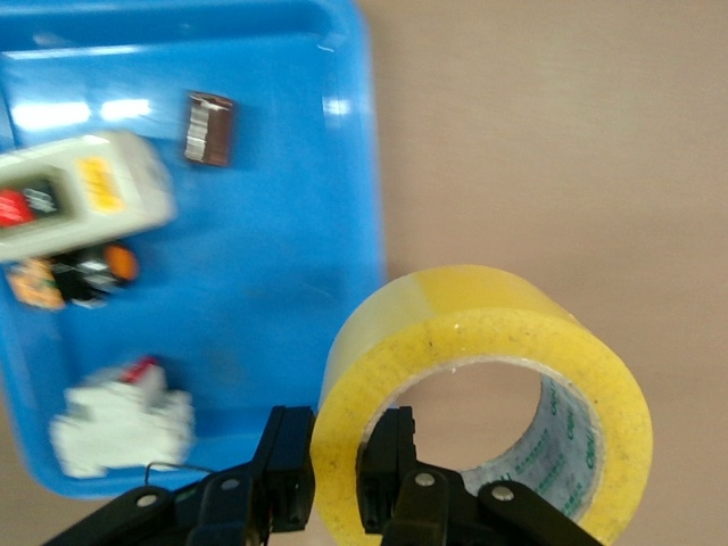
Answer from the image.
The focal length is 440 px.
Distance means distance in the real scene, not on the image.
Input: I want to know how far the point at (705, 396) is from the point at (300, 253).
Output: 34.8 cm
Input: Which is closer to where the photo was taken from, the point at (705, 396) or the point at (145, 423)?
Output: the point at (145, 423)
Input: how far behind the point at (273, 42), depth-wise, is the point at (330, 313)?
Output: 4.6 cm
